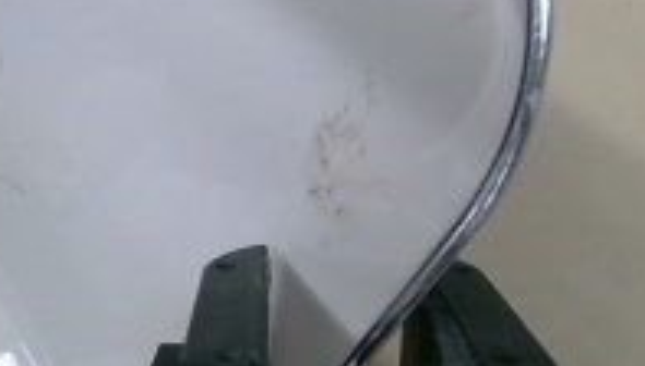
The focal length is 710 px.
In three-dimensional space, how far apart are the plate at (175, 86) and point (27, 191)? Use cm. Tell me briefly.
Straight-line distance, the plate at (175, 86) to point (27, 191): 5.3 cm.
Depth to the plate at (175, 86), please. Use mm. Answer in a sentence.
The plate at (175, 86) is at a depth of 131 mm.
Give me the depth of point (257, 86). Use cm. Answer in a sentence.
The distance between the lens and point (257, 86) is 11.8 cm.
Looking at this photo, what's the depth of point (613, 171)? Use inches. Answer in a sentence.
Point (613, 171) has a depth from the camera of 6.3 in.
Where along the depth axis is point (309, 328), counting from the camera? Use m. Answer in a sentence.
Point (309, 328) sits 0.096 m from the camera.
